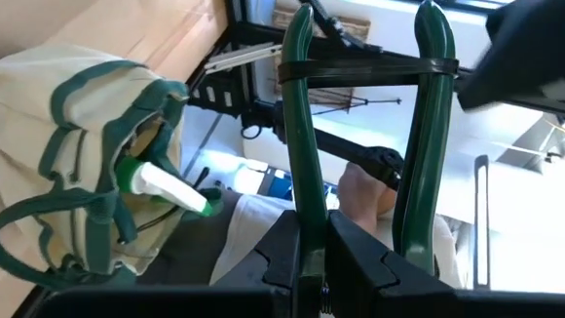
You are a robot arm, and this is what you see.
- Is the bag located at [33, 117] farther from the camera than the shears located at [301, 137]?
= Yes
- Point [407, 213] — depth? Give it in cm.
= 11.0
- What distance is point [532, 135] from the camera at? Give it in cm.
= 309.9
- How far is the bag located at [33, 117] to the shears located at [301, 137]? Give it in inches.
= 8.3
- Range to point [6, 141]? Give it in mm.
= 225
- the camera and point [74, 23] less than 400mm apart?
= Yes
